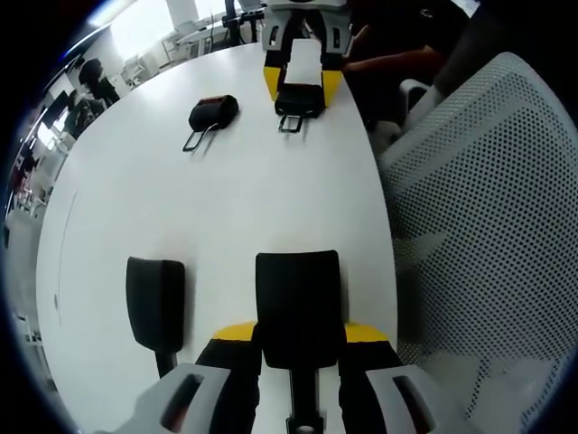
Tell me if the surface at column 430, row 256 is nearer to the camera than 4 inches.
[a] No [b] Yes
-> a
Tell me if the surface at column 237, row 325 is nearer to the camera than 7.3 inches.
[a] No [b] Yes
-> b
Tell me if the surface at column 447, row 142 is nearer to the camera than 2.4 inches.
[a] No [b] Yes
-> a
